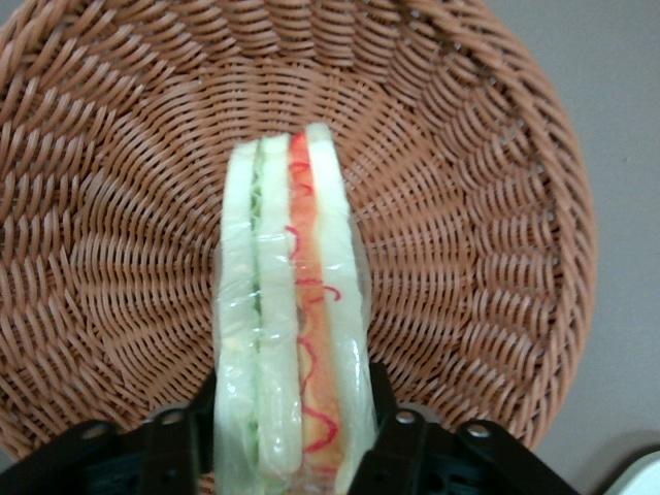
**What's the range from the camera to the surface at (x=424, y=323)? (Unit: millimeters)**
217 millimeters.

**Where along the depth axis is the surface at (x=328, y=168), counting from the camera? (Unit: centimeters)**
15.7 centimeters.

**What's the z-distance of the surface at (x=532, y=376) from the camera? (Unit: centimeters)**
18.1 centimeters.

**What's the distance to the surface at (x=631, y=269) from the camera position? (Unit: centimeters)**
22.7 centimeters.

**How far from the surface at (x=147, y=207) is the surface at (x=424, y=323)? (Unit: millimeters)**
160 millimeters.

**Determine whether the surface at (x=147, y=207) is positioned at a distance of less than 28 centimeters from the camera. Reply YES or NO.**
YES.

